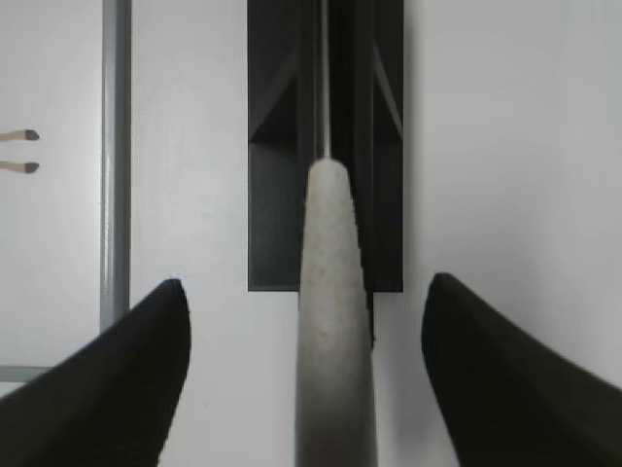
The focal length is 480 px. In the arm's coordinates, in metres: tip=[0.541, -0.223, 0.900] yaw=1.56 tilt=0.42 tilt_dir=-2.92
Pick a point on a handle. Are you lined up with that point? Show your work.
Handle: pixel (335, 341)
Spot straight below the gripper: (308, 315)
Error right in the picture ≈ 0.007 m
Error up in the picture ≈ 0.000 m
Picture right, in the arm's axes = (cos(yaw), sin(yaw)) = (cos(1.56), sin(1.56)) = (0.011, 1.000)
Picture up, in the arm's axes = (-sin(yaw), cos(yaw)) = (-1.000, 0.011)
Move = error right × picture right + error up × picture up = 0.007 × (0.011, 1.000) + 0.000 × (-1.000, 0.011) = (0.000, 0.007) m
Goal = tip + move = (0.541, -0.223) + (0.000, 0.007) = (0.541, -0.216) m
Distance to move = √(0.000² + 0.007²) = 0.007 m
Lined up (within 0.02 m)? 0.007 < 0.02, so yes
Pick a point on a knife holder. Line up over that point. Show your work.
Knife holder: pixel (277, 215)
Spot straight below the gripper: (308, 315)
Error right in the picture ≈ -0.025 m
Error up in the picture ≈ 0.024 m
Picture right, in the arm's axes = (cos(yaw), sin(yaw)) = (cos(1.56), sin(1.56)) = (0.011, 1.000)
Picture up, in the arm's axes = (-sin(yaw), cos(yaw)) = (-1.000, 0.011)
Move = error right × picture right + error up × picture up = -0.025 × (0.011, 1.000) + 0.024 × (-1.000, 0.011) = (-0.024, -0.025) m
Goal = tip + move = (0.541, -0.223) + (-0.024, -0.025) = (0.517, -0.248) m
Distance to move = √((-0.024)² + (-0.025)²) = 0.035 m
Lined up before the move (within 0.02 m)? 0.035 ≥ 0.02, so no
